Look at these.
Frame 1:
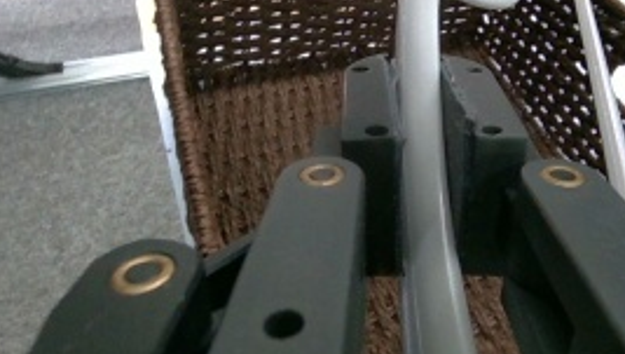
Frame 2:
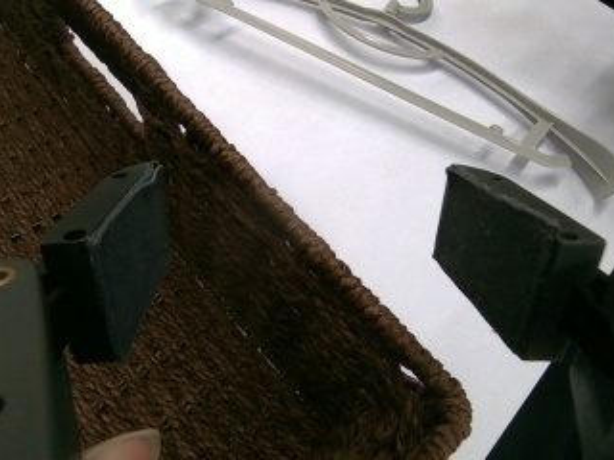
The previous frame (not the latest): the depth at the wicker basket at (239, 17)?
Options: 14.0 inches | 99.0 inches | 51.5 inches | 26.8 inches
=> 14.0 inches
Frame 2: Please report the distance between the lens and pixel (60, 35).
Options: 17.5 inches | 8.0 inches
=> 8.0 inches
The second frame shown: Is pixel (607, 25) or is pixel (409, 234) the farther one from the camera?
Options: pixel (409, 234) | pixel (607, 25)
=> pixel (607, 25)
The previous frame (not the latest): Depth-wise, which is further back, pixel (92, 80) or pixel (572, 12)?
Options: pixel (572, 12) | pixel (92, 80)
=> pixel (92, 80)
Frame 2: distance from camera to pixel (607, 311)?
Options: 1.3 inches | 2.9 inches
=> 2.9 inches
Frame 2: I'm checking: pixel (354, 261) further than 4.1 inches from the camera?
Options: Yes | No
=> Yes
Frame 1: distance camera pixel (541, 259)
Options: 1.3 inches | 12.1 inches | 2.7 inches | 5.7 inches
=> 2.7 inches
